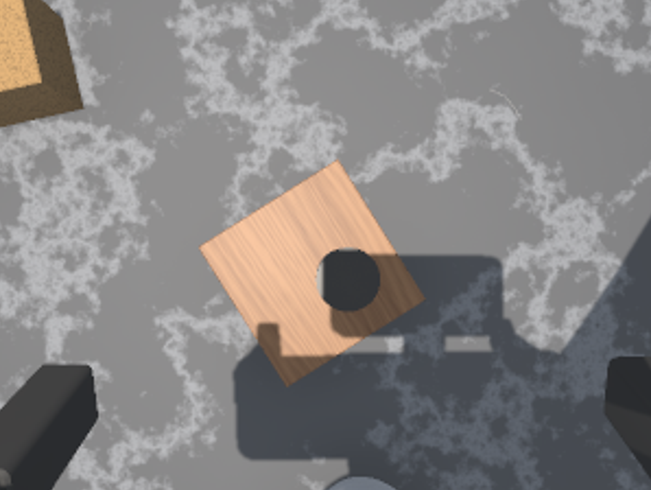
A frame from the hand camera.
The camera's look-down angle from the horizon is 89 degrees.
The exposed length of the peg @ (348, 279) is 4.7 centimeters.
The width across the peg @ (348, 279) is 2.8 centimeters.
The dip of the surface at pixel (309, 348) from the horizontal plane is 0 degrees.
